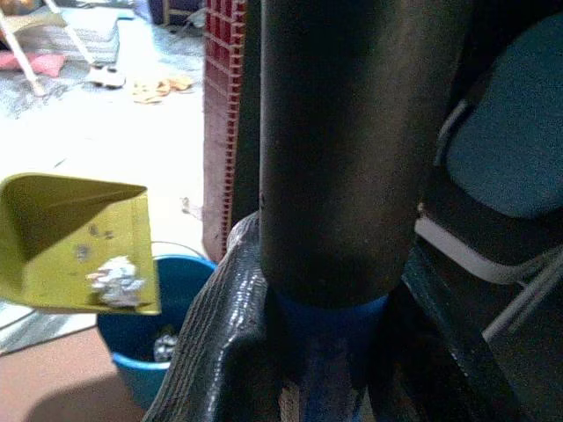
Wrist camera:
Q: Which sits further from the lens, the spot at pixel (62, 288) or the spot at pixel (111, 212)?
A: the spot at pixel (111, 212)
Q: Which sits further from the lens, the spot at pixel (342, 403) or the spot at pixel (235, 42)?
A: the spot at pixel (235, 42)
Q: Which sits further from the lens, the spot at pixel (356, 367) or the spot at pixel (97, 280)?
A: the spot at pixel (97, 280)
Q: In three-dimensional space, how far apart are the spot at pixel (97, 280) and the spot at pixel (235, 42)? Round it. Spell it out.
A: fifty centimetres
